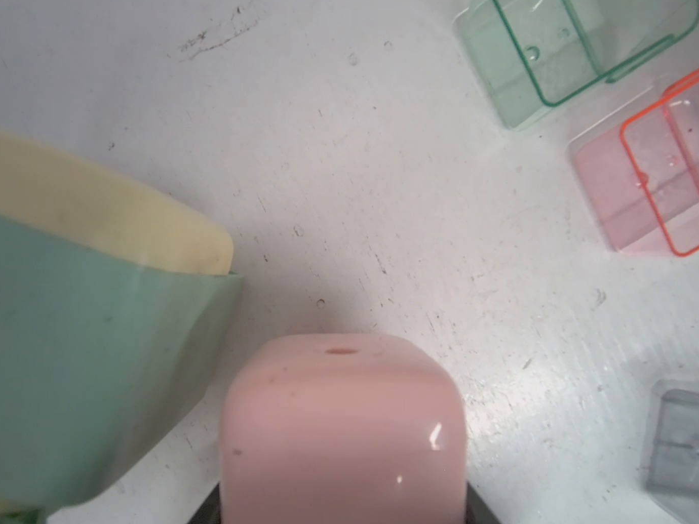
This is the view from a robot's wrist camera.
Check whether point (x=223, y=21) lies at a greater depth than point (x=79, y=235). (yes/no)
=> yes
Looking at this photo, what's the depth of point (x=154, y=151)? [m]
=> 0.139 metres
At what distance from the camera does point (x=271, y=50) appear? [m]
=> 0.147 metres
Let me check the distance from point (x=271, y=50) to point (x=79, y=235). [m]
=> 0.117 metres
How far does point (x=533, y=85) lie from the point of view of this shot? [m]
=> 0.160 metres
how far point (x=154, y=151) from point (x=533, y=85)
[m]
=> 0.165 metres
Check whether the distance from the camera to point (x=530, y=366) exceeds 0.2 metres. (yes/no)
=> no
